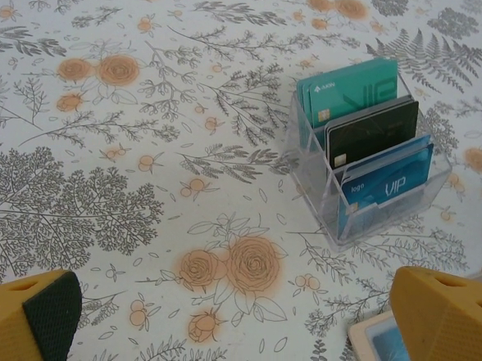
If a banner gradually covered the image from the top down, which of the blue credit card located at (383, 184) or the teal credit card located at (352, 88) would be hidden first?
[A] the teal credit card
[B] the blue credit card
A
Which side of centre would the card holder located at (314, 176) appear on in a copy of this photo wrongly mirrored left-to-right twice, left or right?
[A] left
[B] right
B
